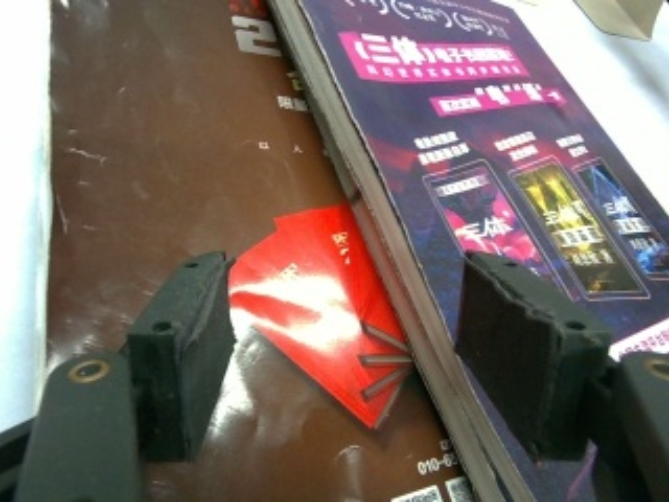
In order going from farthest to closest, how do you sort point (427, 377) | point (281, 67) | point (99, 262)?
point (281, 67) > point (427, 377) > point (99, 262)

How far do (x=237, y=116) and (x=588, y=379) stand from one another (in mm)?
134

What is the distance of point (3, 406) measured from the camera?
0.310 feet

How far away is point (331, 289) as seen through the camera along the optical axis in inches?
5.61

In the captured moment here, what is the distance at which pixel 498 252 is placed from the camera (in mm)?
162

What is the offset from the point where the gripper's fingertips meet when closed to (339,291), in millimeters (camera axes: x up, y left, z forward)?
(-5, 2, 30)

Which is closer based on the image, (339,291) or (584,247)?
(339,291)

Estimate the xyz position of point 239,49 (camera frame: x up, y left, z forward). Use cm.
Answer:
(8.1, 3.8, 18.0)

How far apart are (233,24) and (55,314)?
0.457 ft

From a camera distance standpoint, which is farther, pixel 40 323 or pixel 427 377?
pixel 427 377

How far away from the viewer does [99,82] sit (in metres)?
0.14

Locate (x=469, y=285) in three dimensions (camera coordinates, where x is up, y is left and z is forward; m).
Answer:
(-0.007, -0.029, 0.098)

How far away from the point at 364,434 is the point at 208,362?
0.06m

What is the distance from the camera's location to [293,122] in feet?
0.57

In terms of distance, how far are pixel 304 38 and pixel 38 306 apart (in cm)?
12.9

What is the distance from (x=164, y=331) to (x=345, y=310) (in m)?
0.08

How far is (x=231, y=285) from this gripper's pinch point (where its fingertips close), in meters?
0.04

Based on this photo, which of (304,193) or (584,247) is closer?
(304,193)

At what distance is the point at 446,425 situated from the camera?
0.13m

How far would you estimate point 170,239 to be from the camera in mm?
127

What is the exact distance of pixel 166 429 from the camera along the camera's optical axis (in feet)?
0.22

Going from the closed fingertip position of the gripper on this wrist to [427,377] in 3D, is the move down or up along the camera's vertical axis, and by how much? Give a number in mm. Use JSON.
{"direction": "down", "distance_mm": 30}

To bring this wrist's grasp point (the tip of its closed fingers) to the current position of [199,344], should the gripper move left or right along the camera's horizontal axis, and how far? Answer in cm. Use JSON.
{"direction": "left", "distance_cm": 2.5}

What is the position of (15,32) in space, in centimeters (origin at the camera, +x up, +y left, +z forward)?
(7.2, 10.5, 14.3)

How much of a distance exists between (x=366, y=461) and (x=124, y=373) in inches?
3.18

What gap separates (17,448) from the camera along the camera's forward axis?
5.9 centimetres

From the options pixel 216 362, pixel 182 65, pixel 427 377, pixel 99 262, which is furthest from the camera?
pixel 182 65
